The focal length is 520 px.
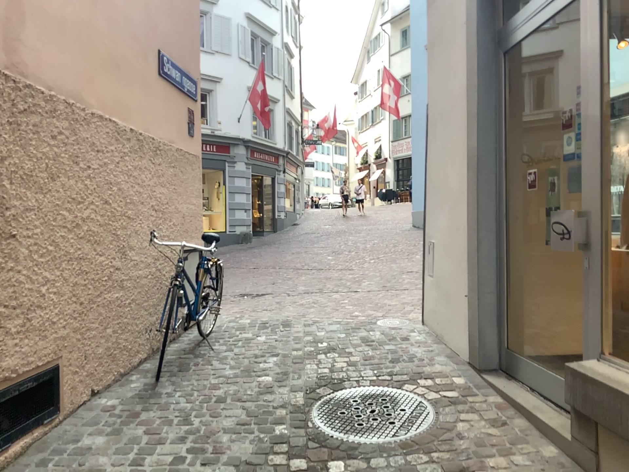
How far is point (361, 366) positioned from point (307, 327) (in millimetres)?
1145

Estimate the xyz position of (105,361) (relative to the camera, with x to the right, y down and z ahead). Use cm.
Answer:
(-134, 83, 344)

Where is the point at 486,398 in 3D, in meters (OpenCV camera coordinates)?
(1.05, 0.96, 3.07)

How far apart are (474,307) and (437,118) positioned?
1681 millimetres

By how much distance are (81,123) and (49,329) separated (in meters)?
1.24

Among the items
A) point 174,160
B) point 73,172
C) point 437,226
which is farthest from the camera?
point 174,160

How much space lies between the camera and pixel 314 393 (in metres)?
3.33

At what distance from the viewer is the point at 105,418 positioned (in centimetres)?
296

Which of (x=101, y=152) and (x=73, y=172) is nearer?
(x=73, y=172)

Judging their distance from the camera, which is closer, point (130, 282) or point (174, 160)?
point (130, 282)

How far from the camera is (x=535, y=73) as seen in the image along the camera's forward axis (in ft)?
11.8

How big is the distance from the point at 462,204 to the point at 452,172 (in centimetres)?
34

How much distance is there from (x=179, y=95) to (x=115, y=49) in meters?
1.24

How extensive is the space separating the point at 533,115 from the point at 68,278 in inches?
125

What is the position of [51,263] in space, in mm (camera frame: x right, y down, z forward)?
(-1414, 147, 2857)

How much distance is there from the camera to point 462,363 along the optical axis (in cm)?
369

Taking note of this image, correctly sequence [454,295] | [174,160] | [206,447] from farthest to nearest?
[174,160] > [454,295] > [206,447]

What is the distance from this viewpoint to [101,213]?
338 centimetres

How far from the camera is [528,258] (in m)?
3.60

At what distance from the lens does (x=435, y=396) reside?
3.18m

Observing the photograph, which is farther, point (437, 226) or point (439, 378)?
point (437, 226)

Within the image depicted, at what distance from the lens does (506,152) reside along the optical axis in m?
3.53

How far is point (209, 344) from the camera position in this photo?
14.6 feet
